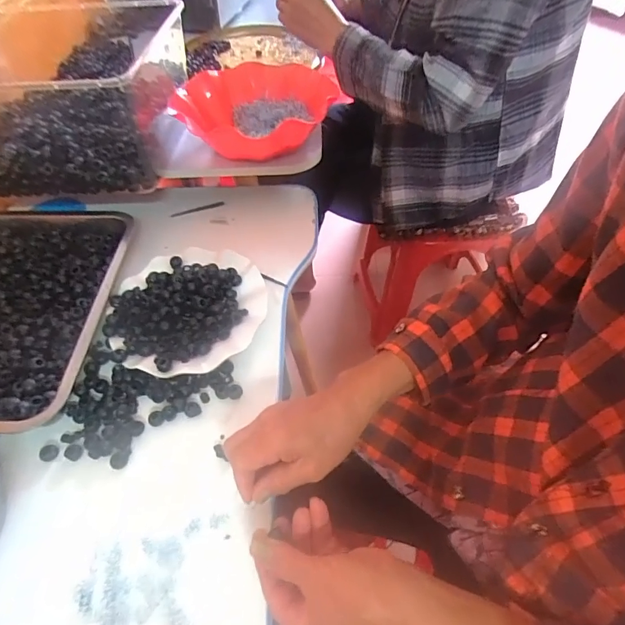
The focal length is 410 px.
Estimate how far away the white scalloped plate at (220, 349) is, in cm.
48.8
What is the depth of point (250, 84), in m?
0.554
